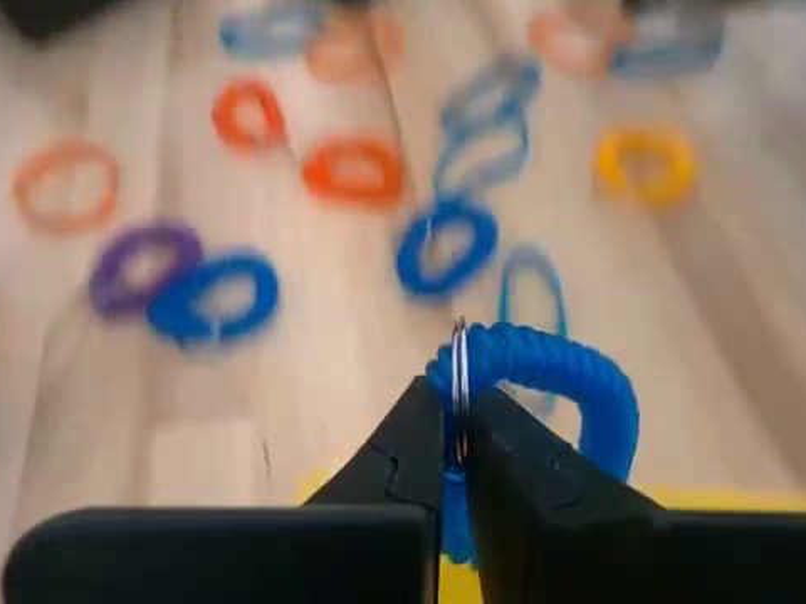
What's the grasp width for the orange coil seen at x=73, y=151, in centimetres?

6.0 centimetres.

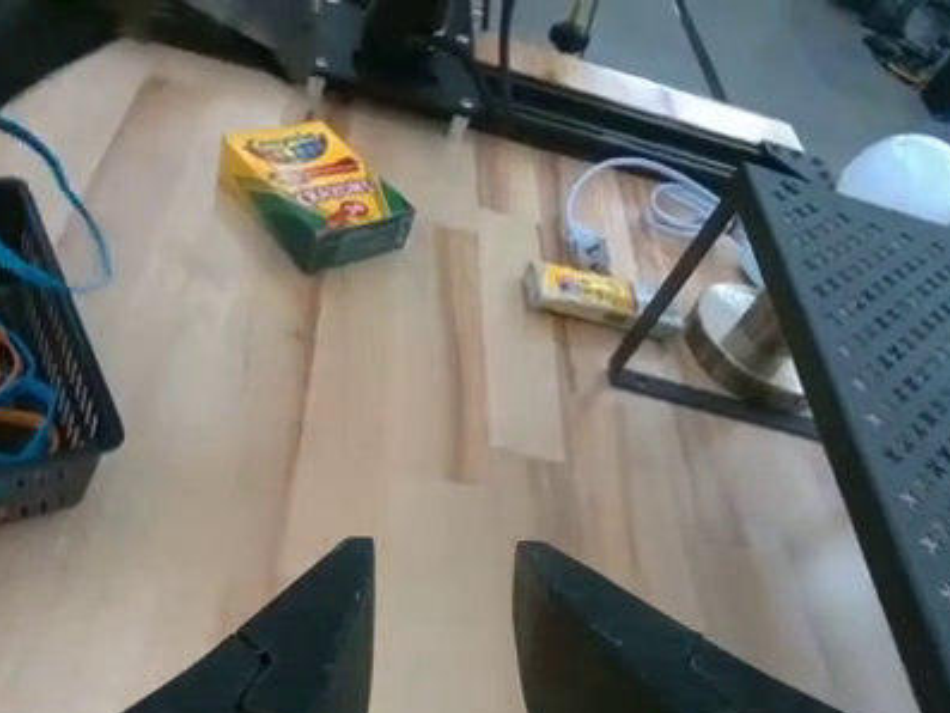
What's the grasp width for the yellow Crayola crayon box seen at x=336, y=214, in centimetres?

10.3 centimetres.

